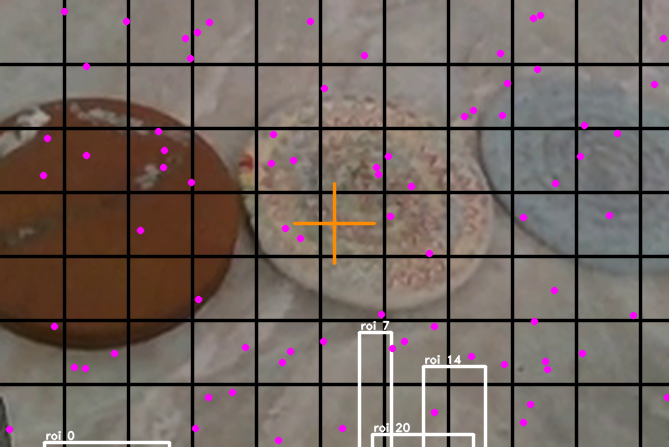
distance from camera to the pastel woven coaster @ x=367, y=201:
44.5 centimeters
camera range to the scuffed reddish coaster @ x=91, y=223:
40.6 centimeters
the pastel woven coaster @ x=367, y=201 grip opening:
10.1 centimeters
